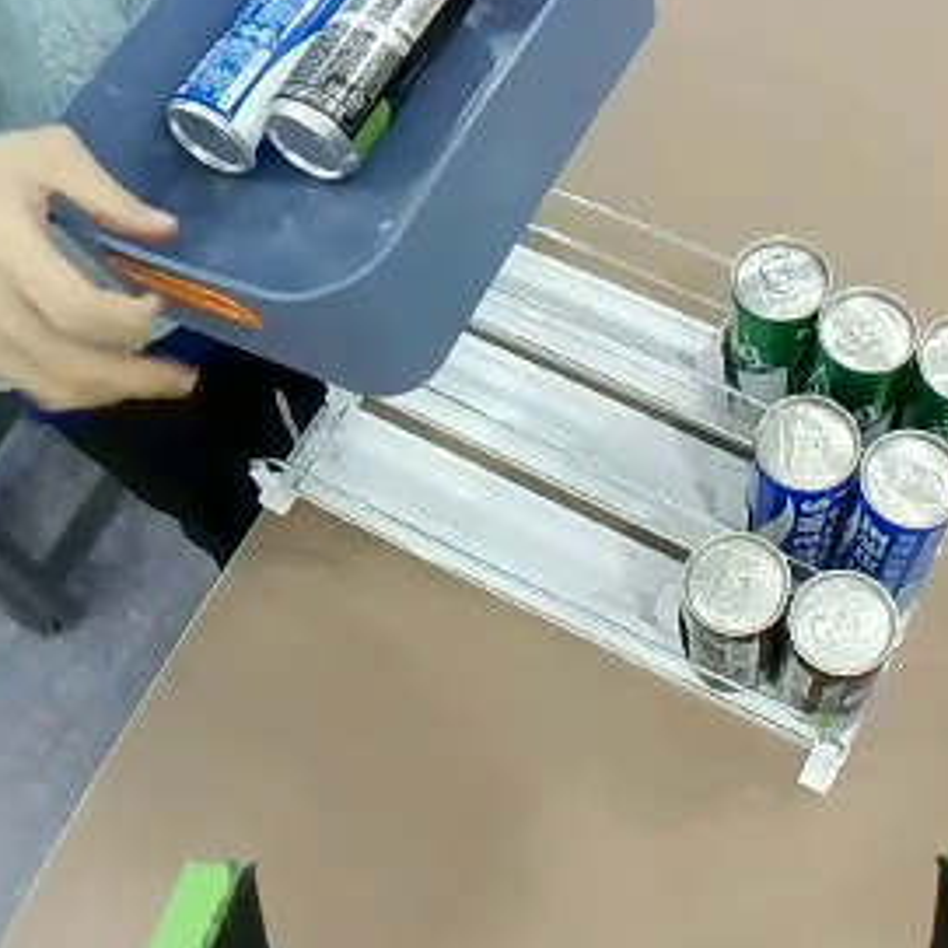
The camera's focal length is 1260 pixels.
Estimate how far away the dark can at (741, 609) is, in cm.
59.3
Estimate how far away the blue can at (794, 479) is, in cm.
60.4
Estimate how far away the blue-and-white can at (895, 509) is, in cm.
60.4
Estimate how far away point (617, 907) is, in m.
0.652
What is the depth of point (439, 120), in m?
0.586
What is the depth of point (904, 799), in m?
0.664
